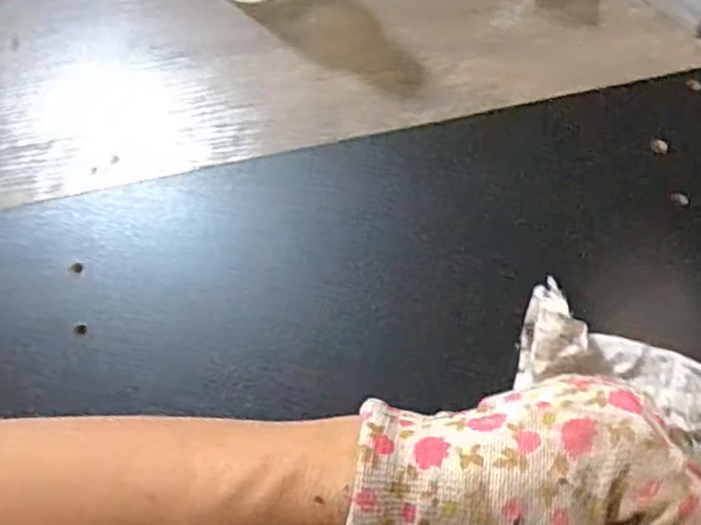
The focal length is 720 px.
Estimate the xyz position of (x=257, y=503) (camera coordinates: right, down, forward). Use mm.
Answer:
(-28, 77, 240)

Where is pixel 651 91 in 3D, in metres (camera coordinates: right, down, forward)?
(0.162, -0.092, 0.364)

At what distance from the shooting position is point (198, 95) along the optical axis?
61.2 cm

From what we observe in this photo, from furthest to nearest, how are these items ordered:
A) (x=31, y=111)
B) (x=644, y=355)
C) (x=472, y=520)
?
(x=31, y=111) → (x=644, y=355) → (x=472, y=520)

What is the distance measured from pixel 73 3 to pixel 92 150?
0.137 meters

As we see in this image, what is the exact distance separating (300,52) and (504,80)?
171 millimetres

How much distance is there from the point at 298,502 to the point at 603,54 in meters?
0.464

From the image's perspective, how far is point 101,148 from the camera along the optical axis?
61.9 centimetres

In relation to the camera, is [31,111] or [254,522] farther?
[31,111]

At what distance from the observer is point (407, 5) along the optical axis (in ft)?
1.992

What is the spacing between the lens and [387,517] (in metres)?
0.232

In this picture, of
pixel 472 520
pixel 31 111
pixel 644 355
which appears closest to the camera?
pixel 472 520

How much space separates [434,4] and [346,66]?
0.301 feet

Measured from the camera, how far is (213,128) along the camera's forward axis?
60.0 centimetres

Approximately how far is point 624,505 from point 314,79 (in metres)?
0.464

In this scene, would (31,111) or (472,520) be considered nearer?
(472,520)

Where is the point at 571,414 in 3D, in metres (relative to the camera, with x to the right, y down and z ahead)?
(0.074, 0.050, 0.228)

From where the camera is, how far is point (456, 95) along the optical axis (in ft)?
1.870

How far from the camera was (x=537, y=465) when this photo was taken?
0.216 meters

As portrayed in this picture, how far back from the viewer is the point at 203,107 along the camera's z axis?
60.8 centimetres

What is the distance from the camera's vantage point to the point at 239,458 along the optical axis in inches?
9.82

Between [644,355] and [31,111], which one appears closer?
[644,355]

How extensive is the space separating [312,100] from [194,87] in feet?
0.317
